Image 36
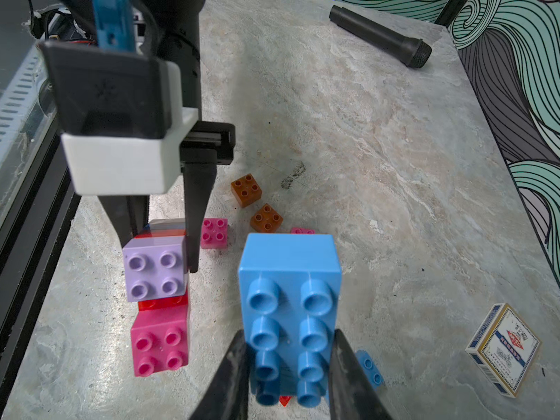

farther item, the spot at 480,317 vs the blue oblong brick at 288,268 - the spot at 480,317
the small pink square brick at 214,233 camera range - 29.1 cm
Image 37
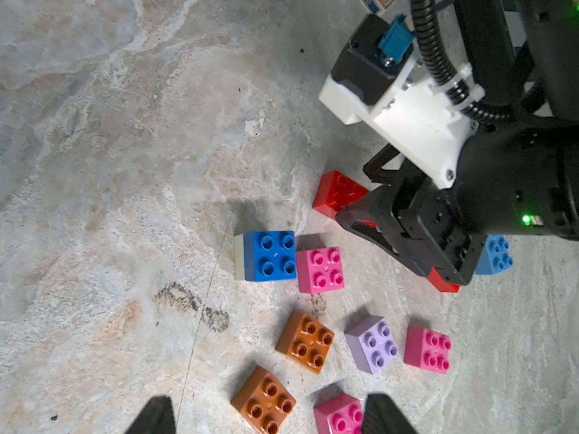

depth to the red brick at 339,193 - 31.1 cm
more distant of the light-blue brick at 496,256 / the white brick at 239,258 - the light-blue brick
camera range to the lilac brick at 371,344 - 30.3 cm
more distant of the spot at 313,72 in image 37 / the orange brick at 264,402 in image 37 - the spot at 313,72 in image 37
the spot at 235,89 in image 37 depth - 29.6 cm
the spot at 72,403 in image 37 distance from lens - 21.8 cm
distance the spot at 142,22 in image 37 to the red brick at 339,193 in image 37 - 20.1 cm
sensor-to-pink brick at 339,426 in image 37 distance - 28.2 cm
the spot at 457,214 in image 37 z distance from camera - 23.5 cm
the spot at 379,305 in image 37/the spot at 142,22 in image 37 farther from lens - the spot at 379,305 in image 37
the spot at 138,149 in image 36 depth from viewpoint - 8.5 cm
